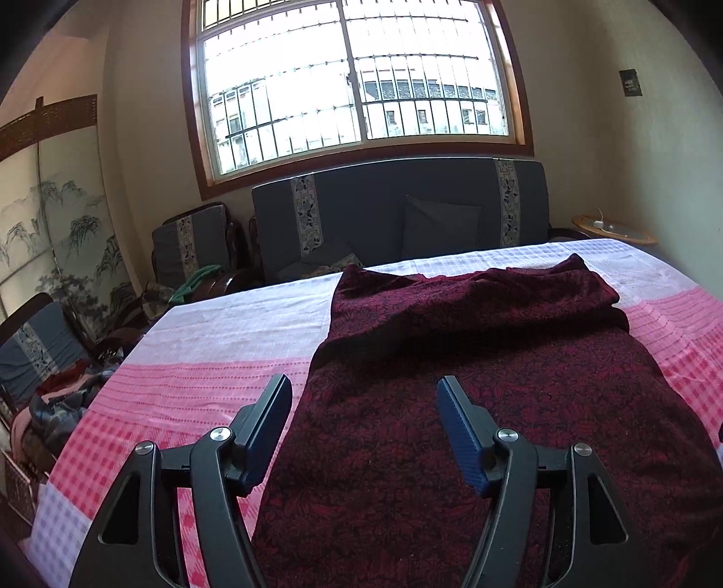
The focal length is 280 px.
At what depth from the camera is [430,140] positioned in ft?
4.379

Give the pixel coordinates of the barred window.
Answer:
[357,86]

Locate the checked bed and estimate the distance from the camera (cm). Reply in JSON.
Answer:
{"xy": [217, 376], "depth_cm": 33.9}

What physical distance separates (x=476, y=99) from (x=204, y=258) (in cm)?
192.7

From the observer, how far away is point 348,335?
30.7 centimetres

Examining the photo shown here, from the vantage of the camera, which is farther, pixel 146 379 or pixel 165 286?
pixel 165 286

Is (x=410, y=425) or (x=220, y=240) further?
(x=220, y=240)

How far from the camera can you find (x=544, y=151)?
1.261 metres

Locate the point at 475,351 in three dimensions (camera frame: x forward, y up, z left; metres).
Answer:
(0.286, -0.049, -0.124)

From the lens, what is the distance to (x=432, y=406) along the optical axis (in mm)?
231

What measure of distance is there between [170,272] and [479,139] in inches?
78.65

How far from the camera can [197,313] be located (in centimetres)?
53.9

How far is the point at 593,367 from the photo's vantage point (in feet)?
0.694

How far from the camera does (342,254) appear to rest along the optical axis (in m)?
1.314

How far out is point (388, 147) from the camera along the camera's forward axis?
51.77 inches

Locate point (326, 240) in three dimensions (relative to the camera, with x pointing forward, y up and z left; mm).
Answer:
(1337, 322, 175)

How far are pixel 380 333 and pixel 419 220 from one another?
1020mm

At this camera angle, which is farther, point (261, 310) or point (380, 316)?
point (261, 310)

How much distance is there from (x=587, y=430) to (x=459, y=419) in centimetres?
18.6

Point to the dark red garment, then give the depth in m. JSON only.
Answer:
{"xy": [475, 362], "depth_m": 0.271}
